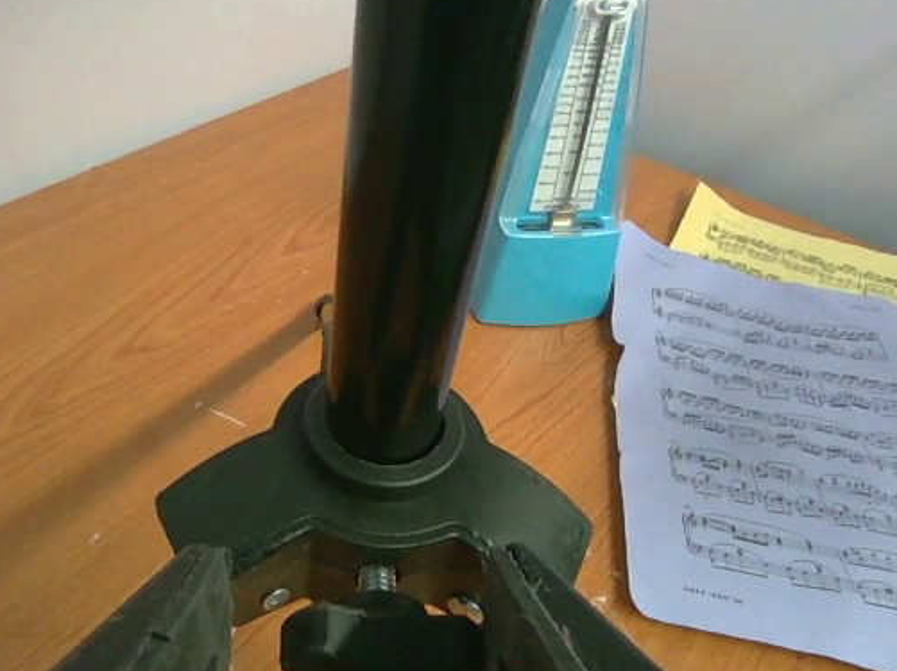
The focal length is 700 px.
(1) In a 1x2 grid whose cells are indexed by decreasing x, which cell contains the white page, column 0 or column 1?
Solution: Column 0
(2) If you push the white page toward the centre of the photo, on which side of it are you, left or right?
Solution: Right
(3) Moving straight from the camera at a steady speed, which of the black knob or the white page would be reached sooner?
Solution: The black knob
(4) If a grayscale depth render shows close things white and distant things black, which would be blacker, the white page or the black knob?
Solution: The white page
